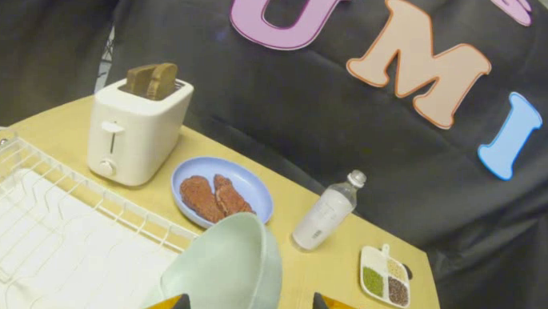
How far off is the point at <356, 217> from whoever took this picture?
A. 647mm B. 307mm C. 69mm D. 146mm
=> A
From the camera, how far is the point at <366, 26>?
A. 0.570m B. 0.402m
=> A
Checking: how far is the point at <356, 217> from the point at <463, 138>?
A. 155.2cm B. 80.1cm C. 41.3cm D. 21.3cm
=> C
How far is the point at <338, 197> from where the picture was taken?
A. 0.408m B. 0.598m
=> A
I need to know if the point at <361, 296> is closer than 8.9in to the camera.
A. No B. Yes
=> A
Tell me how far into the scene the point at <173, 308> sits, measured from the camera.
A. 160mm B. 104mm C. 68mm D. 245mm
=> B
